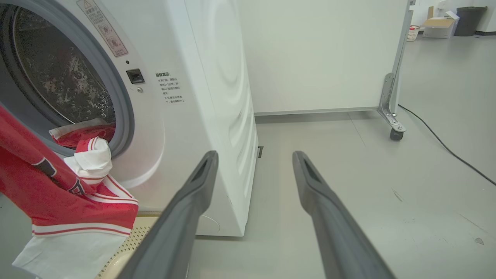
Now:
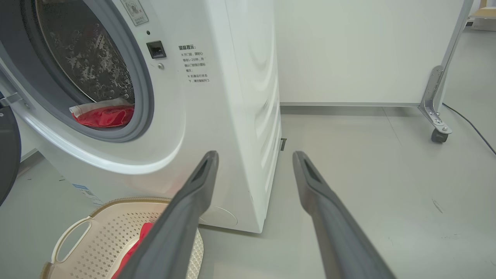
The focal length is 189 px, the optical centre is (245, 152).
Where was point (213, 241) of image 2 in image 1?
[196, 249]
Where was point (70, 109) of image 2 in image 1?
[50, 132]
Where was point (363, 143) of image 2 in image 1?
[332, 145]
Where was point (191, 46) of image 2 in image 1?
[166, 73]
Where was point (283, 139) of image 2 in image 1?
[260, 147]
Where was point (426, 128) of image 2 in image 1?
[385, 128]
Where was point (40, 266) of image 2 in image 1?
out of view
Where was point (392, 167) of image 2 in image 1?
[358, 165]
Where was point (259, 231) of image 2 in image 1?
[241, 234]
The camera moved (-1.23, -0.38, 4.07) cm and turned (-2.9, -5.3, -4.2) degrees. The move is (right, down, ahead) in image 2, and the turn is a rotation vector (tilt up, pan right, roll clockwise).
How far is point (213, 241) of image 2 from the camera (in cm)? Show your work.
Match in image 1: (196, 249)
Lens distortion: small
With the camera's turn undone = (196, 249) rotated by (2.9, 5.3, 4.2) degrees = (209, 232)
Disparity in y = 232 − 241 = -9 px, too small to triangulate
Estimated depth ≈ 50.3 cm
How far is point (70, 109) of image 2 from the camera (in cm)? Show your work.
Match in image 1: (50, 132)
Lens distortion: too large to triangulate
Estimated depth ≈ 38.4 cm
